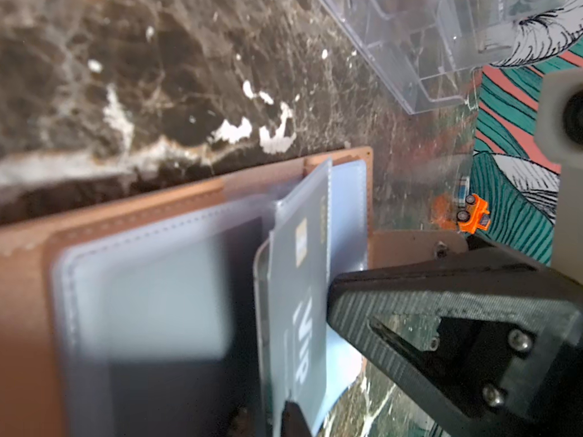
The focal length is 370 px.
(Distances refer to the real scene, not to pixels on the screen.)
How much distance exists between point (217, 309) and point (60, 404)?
0.035 m

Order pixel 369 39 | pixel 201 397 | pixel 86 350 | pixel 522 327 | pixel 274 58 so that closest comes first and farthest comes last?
pixel 86 350 → pixel 201 397 → pixel 274 58 → pixel 522 327 → pixel 369 39

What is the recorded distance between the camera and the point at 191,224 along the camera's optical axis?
0.076 m

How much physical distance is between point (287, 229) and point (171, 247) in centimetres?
3.3

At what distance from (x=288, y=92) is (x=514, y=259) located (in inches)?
4.22

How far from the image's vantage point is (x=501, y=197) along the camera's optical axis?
0.649 metres

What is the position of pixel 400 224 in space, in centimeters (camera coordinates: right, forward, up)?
(7.1, 25.9, -0.3)

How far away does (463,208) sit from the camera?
50.3cm

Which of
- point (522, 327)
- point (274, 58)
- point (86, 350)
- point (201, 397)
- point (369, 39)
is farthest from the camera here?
point (369, 39)

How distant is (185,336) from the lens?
7.9 cm

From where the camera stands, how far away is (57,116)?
58 millimetres

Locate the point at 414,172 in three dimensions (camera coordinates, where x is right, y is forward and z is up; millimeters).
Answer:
(88, 280, 32)

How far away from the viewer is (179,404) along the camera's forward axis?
81 mm

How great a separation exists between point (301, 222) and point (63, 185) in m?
0.061

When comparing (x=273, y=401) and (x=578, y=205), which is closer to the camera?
(x=273, y=401)

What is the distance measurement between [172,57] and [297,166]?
0.058 metres

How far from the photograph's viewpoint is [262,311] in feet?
0.297

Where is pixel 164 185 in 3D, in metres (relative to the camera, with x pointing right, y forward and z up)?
(-0.028, 0.080, 0.007)

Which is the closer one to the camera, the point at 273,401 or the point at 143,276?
the point at 143,276

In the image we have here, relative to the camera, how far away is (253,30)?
10.0 centimetres

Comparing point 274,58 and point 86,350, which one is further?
point 274,58

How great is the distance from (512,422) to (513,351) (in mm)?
23

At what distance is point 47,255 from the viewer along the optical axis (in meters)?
0.053
